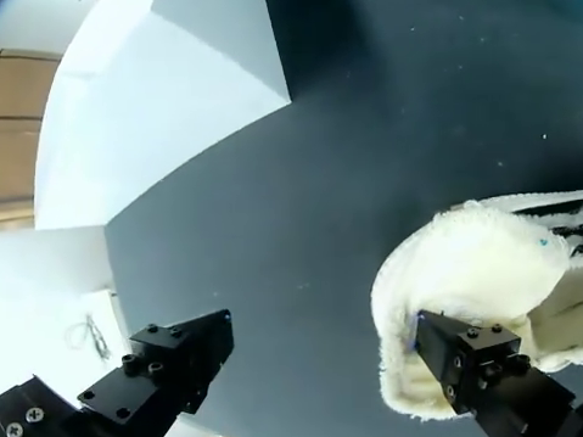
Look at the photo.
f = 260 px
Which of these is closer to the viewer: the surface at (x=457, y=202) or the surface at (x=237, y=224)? surface at (x=457, y=202)
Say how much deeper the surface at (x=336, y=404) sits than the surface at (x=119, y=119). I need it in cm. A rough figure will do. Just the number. 6
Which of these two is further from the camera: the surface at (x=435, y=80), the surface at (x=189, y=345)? surface at (x=435, y=80)
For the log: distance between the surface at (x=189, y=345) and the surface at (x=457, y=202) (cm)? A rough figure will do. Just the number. 17
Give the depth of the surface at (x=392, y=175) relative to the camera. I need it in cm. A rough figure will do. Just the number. 17
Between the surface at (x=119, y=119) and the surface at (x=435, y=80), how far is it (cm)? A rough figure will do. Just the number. 22
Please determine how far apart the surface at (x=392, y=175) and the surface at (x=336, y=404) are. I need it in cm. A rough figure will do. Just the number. 21
